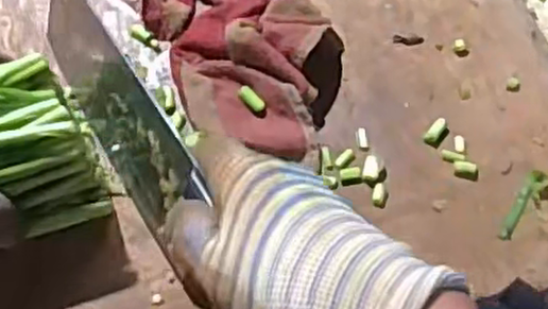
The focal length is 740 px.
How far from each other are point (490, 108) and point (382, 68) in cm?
7.3

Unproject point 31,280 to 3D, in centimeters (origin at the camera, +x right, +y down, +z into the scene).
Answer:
(-12.8, 6.6, 41.7)

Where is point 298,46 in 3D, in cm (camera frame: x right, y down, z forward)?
(1.5, -6.4, 43.2)

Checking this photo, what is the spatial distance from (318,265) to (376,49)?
0.766ft

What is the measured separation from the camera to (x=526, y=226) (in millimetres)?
423

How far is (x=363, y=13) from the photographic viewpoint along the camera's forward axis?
0.487 m

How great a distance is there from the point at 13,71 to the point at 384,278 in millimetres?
213

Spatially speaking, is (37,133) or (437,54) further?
(437,54)

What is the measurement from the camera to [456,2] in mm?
491

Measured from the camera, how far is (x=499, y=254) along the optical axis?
0.417 m

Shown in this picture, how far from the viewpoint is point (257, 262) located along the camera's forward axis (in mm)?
287

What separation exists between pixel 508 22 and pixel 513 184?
11.9 cm

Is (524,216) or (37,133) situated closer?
(37,133)

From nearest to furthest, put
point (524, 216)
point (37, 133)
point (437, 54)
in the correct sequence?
point (37, 133) < point (524, 216) < point (437, 54)

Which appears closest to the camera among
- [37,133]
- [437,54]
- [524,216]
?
[37,133]

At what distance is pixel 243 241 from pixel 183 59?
186 millimetres

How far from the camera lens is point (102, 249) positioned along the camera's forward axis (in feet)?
1.391

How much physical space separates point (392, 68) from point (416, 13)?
47 millimetres

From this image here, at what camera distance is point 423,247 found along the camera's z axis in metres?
0.424

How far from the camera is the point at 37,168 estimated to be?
37.5 centimetres

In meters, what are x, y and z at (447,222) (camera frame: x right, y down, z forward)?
(0.101, 0.040, 0.428)

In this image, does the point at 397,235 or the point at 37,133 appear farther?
the point at 397,235

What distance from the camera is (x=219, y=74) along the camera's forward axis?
44.7cm
